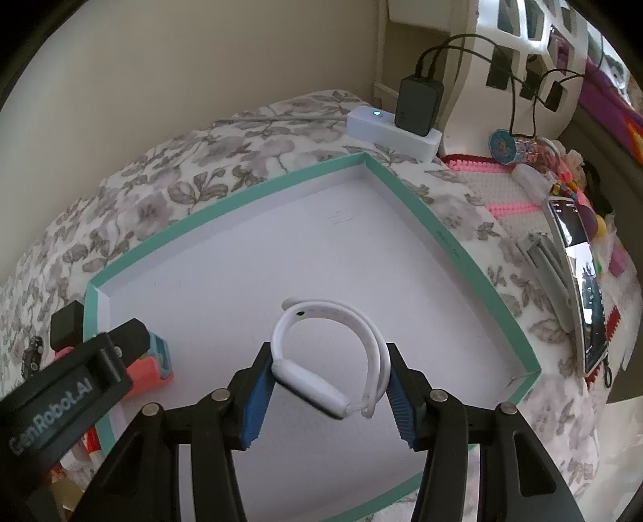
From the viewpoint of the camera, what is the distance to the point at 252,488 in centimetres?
10.9

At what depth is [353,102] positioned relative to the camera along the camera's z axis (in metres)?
0.34

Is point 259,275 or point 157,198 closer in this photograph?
point 259,275

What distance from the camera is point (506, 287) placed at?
170mm

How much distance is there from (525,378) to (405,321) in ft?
0.33

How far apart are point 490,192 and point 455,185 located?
6.6 centimetres

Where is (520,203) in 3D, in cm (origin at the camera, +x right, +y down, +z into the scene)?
(26.0, -10.7, 24.2)

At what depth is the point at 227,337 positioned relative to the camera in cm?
15.7

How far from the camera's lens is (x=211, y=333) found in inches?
6.22

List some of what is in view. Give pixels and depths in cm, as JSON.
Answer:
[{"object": "white silicone wristband", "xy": [333, 361], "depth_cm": 14.9}]

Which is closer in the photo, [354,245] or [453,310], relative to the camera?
[453,310]

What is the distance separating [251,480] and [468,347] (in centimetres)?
16.8

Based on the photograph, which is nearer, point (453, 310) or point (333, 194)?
point (453, 310)

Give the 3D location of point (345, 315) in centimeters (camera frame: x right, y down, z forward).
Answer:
(0.9, 1.5, 11.2)

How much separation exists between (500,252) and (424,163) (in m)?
0.14

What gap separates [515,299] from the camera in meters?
0.16

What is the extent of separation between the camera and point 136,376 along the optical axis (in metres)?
0.12

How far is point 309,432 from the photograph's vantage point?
0.420ft
